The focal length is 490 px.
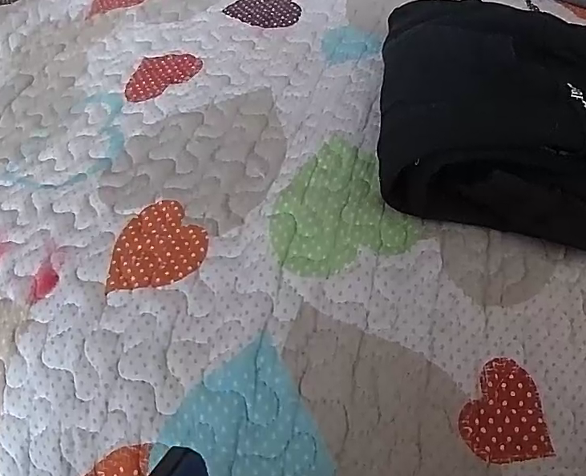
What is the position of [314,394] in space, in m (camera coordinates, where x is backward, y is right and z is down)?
(-0.202, 0.008, 0.066)

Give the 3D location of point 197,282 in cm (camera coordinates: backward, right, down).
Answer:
(-23.9, -4.7, 2.1)

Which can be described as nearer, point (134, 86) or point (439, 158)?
point (439, 158)

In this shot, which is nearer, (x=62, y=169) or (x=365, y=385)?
(x=365, y=385)

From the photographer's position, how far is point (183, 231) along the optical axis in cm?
25.9

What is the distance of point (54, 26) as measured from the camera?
1.377 ft

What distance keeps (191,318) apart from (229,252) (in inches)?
1.59

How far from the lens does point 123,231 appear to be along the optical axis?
0.262 meters

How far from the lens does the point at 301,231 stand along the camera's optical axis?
0.252 m

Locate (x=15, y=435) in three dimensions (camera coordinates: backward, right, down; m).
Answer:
(-0.200, -0.142, 0.086)

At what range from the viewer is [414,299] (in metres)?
0.223

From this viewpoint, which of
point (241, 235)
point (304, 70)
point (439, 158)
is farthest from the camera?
point (304, 70)

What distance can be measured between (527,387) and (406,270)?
8.0 centimetres

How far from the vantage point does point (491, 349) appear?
20.3cm

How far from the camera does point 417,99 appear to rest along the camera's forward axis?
9.70 inches

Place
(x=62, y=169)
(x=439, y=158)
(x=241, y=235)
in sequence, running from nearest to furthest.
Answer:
(x=439, y=158) → (x=241, y=235) → (x=62, y=169)

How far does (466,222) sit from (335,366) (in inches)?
4.00

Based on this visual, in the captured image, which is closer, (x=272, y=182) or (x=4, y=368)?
(x=4, y=368)

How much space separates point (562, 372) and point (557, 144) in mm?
110

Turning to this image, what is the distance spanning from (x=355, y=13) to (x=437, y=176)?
9.47 inches

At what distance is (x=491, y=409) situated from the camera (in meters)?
0.187

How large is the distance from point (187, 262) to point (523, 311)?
16.6 cm

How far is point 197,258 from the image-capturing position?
0.247 m
